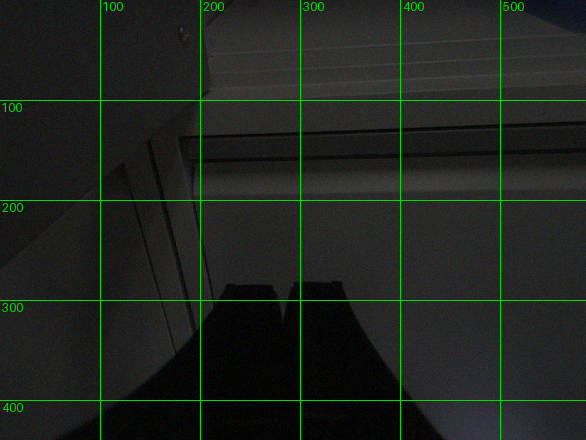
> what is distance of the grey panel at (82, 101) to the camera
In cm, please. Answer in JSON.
{"value_cm": 17.0}
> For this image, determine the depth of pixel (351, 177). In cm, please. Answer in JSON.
{"value_cm": 30.5}
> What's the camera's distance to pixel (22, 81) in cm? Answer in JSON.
{"value_cm": 14.1}
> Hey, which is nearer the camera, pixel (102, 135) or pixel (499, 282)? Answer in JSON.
{"value": "pixel (102, 135)"}
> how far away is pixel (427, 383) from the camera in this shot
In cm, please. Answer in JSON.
{"value_cm": 38.9}
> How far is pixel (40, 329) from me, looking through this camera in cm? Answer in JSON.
{"value_cm": 40.2}
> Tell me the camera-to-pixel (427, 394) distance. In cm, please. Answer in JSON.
{"value_cm": 39.6}
